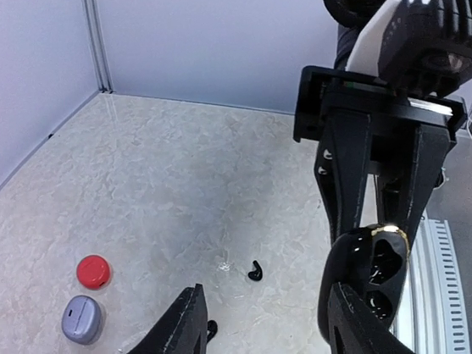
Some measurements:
For alignment with the grey case at (x=81, y=318), the direction of travel is left.
Ignoring sideways offset, the grey case at (x=81, y=318) is ahead of the fingertips along the approach axis by 9.5 centimetres.
